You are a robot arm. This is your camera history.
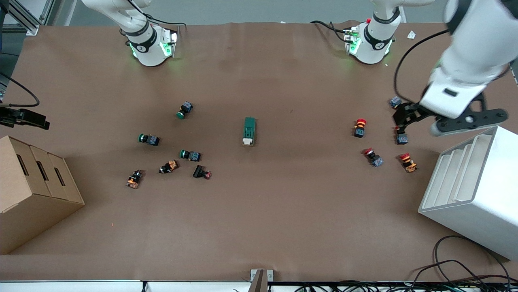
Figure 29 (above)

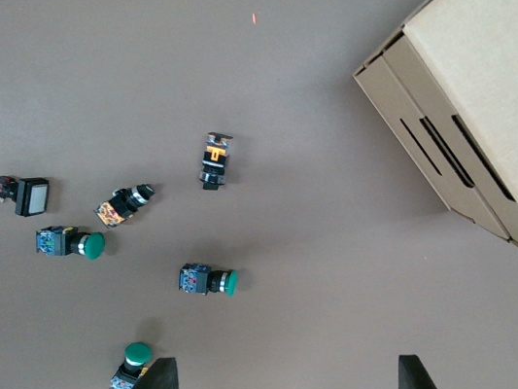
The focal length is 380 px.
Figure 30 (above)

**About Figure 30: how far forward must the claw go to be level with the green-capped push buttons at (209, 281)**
Approximately 378 millimeters

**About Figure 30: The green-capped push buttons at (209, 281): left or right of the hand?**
Left

